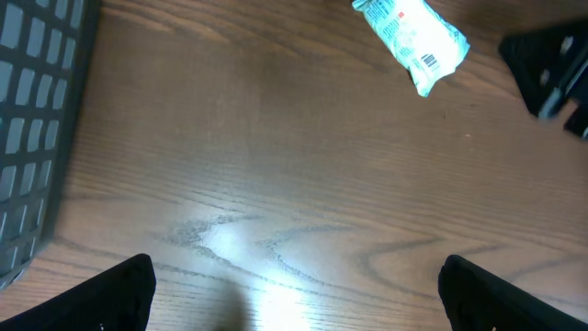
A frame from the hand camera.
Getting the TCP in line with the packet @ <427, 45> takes 128 millimetres to the right and 51 millimetres up.
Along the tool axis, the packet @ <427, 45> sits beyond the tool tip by 242 millimetres.
